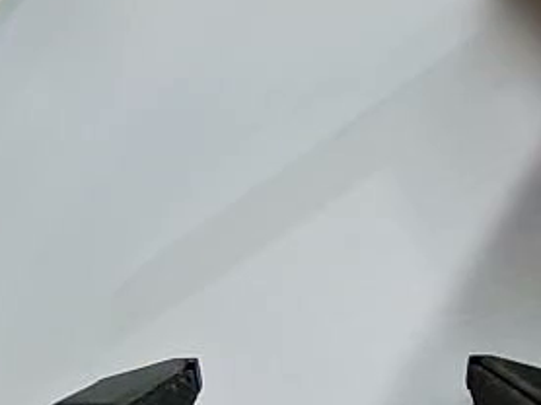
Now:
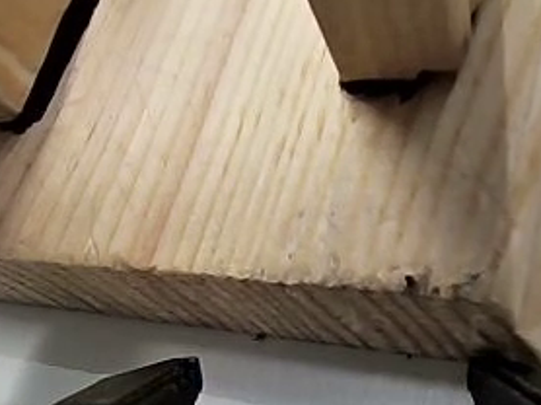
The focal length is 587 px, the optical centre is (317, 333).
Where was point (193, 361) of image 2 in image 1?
on the gripper
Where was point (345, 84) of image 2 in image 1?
out of view
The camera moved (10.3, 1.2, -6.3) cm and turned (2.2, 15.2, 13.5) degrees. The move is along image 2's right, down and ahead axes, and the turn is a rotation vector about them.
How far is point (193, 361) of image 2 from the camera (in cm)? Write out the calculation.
Match in image 1: it moves with the camera, so can't triangulate
Estimated depth ≈ 9.2 cm
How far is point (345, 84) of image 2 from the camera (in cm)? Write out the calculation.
Match in image 1: out of view, so can't triangulate
Estimated depth ≈ 11.1 cm
